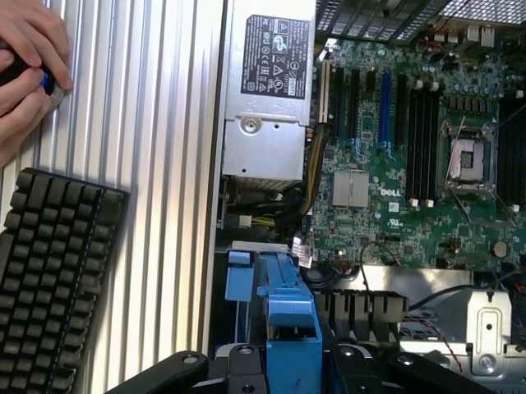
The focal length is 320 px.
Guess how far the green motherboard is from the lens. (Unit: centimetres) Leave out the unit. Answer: 41.1
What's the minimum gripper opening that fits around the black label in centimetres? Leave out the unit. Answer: 4.9
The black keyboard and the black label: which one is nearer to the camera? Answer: black label
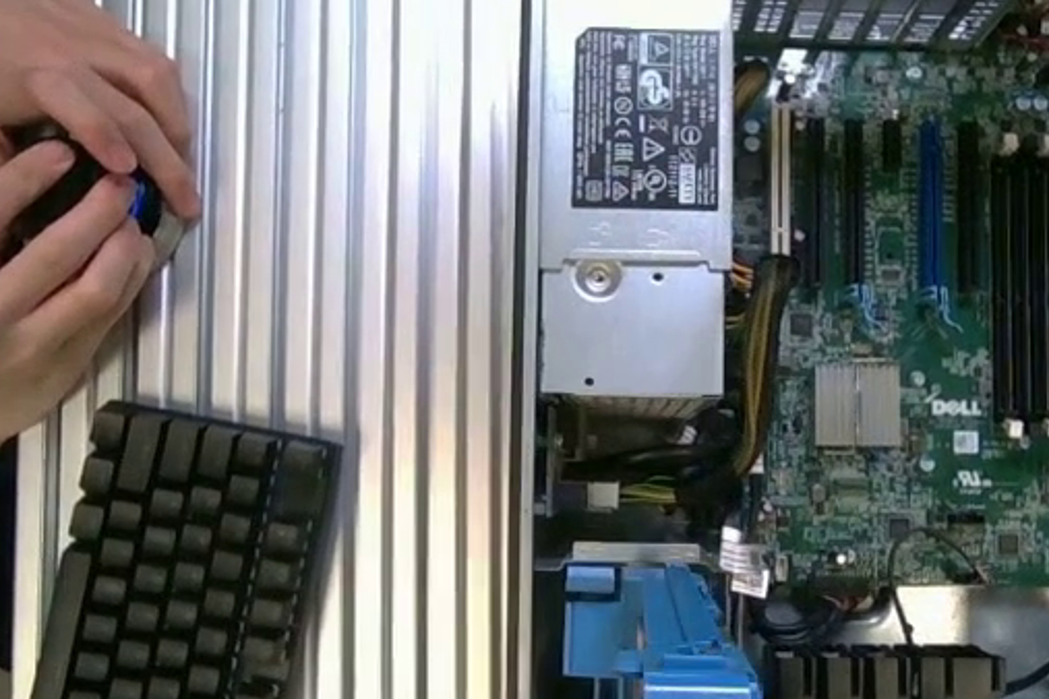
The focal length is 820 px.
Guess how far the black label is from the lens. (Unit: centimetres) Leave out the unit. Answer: 27.9
